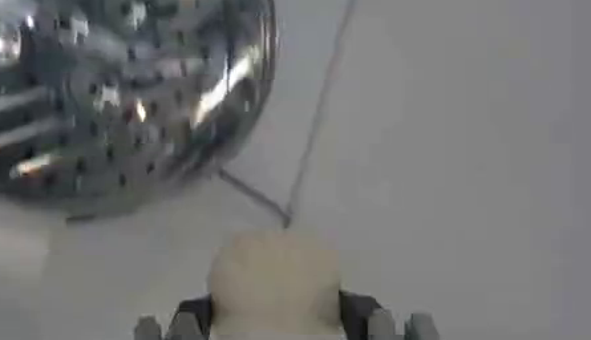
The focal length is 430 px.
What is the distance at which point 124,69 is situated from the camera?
345 millimetres

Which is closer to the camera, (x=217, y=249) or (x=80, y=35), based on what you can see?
(x=80, y=35)

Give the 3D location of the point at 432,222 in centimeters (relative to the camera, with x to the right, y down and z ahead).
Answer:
(22.1, 8.6, 72.2)

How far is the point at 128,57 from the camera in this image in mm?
349

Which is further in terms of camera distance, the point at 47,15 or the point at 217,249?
the point at 217,249

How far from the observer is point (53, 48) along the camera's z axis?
1.029ft

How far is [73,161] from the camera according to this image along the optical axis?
31.1 cm

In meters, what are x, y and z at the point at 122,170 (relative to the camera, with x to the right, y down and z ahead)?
(-0.137, 0.000, 0.333)

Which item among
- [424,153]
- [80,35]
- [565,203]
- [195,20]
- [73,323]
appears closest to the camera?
[80,35]

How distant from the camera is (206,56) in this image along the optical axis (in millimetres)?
371

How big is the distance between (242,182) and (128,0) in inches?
10.54

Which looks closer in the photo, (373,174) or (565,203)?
(373,174)

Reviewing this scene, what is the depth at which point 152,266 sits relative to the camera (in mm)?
472

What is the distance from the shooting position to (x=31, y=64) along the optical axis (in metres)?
0.302

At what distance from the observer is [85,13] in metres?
0.332

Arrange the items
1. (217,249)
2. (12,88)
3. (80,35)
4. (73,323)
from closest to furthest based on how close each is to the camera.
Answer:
(12,88), (80,35), (73,323), (217,249)

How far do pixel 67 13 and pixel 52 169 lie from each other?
0.395 feet

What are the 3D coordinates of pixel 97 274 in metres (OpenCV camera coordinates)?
(-0.210, 0.110, 0.434)

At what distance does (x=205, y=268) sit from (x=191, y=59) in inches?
10.17

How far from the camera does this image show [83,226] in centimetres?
43.4

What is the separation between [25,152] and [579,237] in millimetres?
994

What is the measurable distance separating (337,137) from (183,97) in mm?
307

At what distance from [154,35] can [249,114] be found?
0.390 feet
